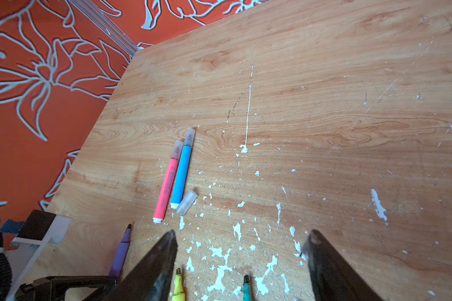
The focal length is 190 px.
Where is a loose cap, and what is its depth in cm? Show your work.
Position in the image: (187, 201)
Opposite edges: (178, 214), (195, 192)
Apparent span = sqrt((195 - 178)**2 + (214 - 192)**2) = 28 px
True span ~ 4.0 cm
Depth = focal length * true span / apparent span = 190 * 4.0 / 28 = 27.1 cm
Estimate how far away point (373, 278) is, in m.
0.168
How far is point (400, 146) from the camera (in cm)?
20.3
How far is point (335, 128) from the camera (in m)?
0.243
